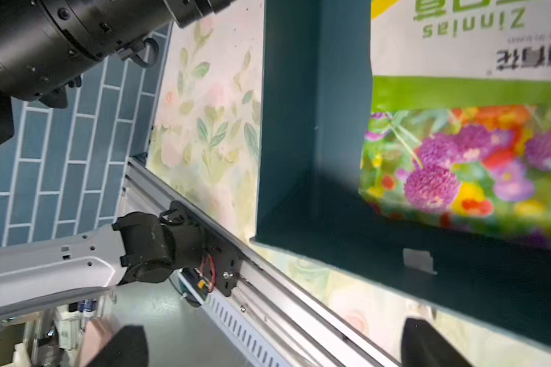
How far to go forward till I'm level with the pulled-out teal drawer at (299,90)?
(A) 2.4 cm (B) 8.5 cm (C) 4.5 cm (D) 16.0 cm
D
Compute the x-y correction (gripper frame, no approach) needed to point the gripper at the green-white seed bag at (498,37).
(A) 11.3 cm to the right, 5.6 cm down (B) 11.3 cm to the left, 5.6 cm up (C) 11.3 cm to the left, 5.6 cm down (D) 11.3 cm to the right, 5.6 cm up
D
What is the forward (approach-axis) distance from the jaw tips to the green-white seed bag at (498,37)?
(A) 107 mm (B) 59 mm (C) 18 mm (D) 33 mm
A
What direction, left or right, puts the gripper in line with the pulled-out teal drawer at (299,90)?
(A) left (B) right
B
